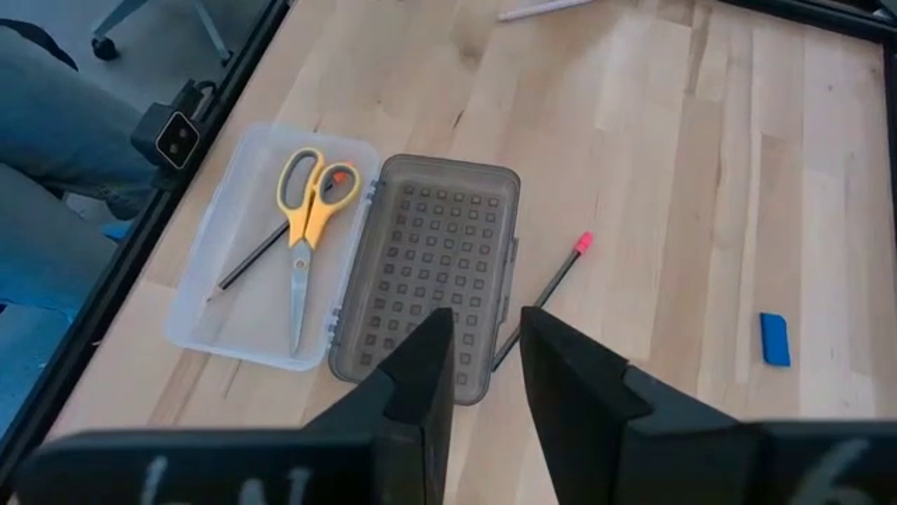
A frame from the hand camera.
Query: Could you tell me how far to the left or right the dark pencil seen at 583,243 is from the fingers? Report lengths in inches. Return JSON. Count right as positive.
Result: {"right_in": 5.0}
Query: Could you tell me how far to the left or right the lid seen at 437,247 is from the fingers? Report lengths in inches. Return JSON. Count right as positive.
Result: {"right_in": -0.7}
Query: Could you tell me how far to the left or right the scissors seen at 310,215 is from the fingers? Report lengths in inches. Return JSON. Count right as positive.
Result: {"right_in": -5.5}
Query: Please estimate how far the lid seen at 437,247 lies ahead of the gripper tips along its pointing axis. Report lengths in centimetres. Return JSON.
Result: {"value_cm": 31.5}
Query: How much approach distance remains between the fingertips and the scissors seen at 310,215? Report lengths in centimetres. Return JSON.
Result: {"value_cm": 32.3}
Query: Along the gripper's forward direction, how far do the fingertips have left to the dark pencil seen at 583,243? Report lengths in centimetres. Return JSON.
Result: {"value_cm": 32.9}
